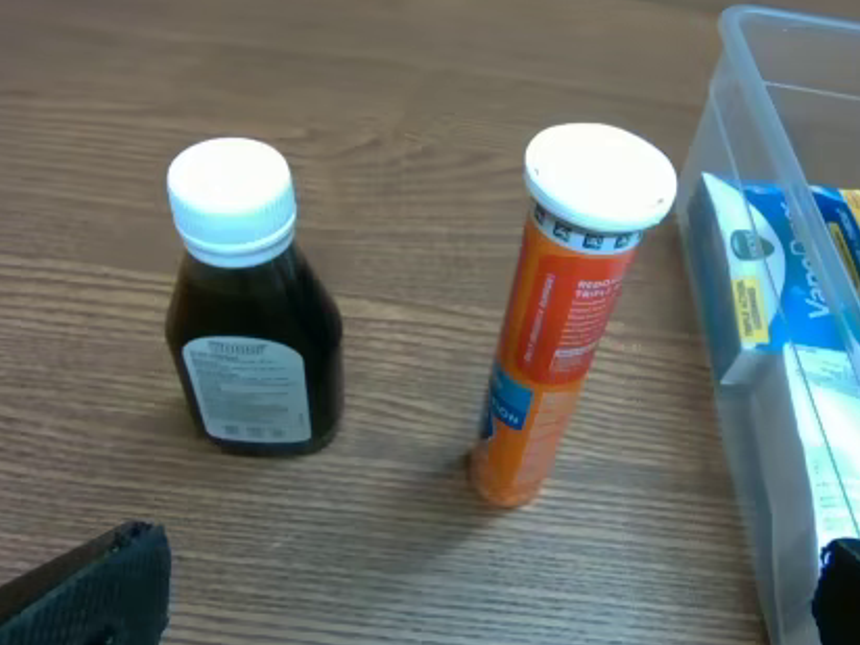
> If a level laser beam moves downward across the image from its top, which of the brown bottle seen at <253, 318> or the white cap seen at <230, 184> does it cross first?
the white cap
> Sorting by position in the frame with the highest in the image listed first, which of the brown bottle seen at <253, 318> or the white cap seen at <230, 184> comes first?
the white cap
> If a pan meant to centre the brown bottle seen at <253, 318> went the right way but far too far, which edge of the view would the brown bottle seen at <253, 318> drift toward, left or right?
right
